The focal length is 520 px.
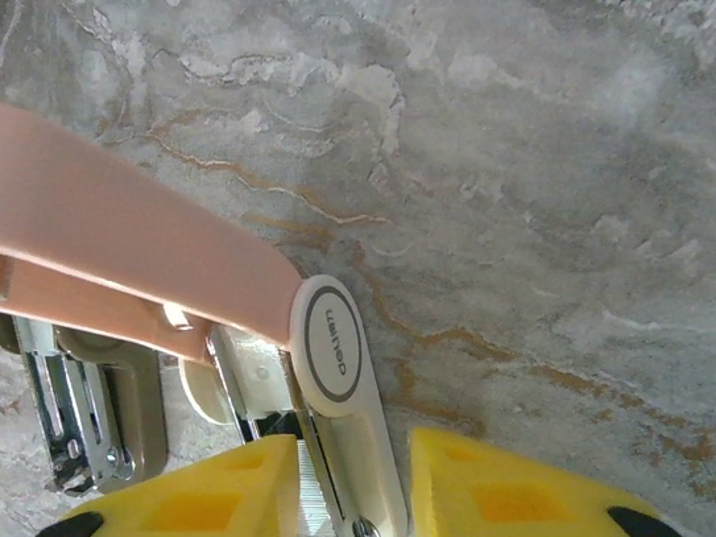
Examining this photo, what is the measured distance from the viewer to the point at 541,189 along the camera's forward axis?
9.0 cm

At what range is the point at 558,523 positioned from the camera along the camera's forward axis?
0.202 ft

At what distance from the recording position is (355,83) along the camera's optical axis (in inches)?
3.93

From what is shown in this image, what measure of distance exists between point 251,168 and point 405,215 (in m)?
0.036

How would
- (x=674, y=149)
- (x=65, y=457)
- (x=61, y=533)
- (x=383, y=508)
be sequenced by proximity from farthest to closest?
(x=65, y=457) > (x=383, y=508) > (x=674, y=149) > (x=61, y=533)

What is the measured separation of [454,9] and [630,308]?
6.0 centimetres

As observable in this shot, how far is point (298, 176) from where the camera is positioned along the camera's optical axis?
0.108 meters

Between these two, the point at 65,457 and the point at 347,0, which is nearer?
the point at 347,0

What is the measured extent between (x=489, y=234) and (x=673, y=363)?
0.037 meters

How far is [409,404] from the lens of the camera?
0.106 meters

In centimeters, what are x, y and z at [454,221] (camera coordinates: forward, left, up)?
(9.7, -1.8, 0.9)

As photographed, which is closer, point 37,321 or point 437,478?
point 437,478

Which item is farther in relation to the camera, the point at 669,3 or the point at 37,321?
the point at 37,321

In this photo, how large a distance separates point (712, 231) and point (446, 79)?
0.165 feet

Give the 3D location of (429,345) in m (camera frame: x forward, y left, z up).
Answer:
(0.102, -0.014, -0.015)

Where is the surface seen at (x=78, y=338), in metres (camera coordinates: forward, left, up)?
(0.109, 0.060, -0.015)

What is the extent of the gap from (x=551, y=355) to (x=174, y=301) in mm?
66

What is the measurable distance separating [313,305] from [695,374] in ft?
0.212

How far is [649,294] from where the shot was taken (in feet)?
0.282

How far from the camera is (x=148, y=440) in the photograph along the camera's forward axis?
129 mm

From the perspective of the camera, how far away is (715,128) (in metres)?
0.079

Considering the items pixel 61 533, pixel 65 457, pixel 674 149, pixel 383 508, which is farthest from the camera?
pixel 65 457

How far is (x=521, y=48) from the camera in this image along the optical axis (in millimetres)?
88
